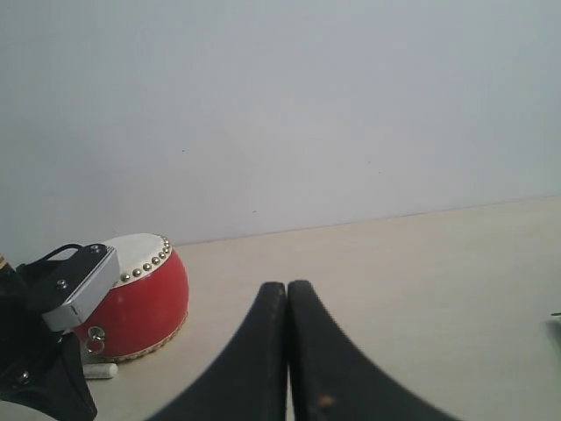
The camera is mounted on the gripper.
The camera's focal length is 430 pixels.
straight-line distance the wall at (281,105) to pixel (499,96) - 0.305m
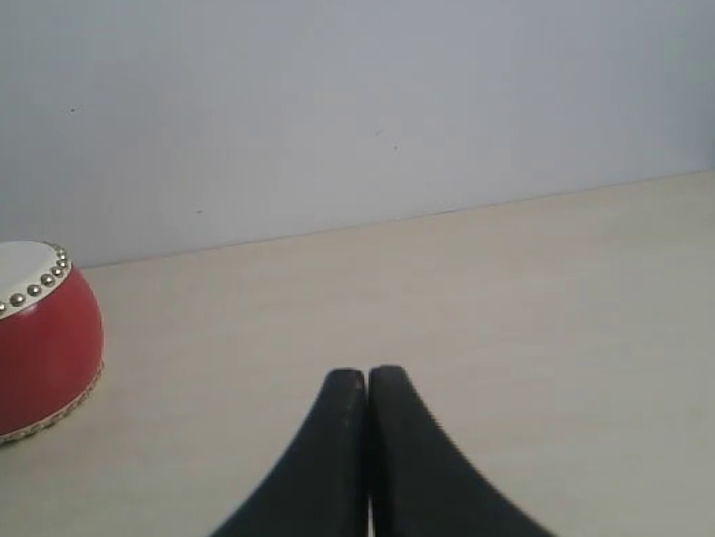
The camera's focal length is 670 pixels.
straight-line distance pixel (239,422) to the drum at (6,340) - 0.155m
